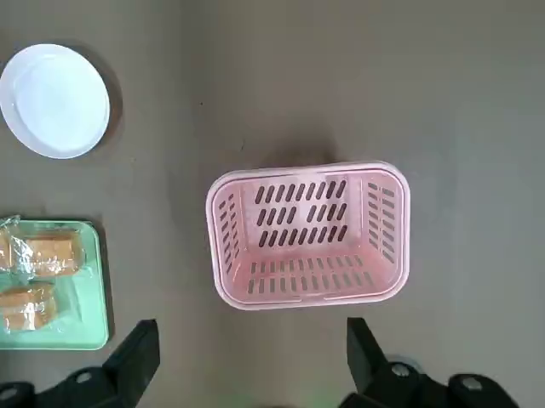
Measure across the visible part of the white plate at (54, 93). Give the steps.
True size: about 18.5 cm
Opposite edges: (54, 45), (54, 157)
Size in pixels = 157 - 45 = 112 px
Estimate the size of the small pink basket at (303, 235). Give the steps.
True size: about 27.6 cm
Opposite edges: (210, 242), (409, 229)
Size in pixels = sqrt((409 - 210)^2 + (242 - 229)^2) = 199 px
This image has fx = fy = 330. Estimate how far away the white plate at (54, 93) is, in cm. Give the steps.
Depth = focal length * true size / size in pixels = 330 * 18.5 / 112 = 54.5 cm
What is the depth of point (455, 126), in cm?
56.5
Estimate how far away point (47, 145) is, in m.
0.577
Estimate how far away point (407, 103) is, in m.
0.559
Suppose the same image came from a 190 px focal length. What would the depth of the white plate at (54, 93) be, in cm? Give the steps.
Depth = focal length * true size / size in pixels = 190 * 18.5 / 112 = 31.4 cm
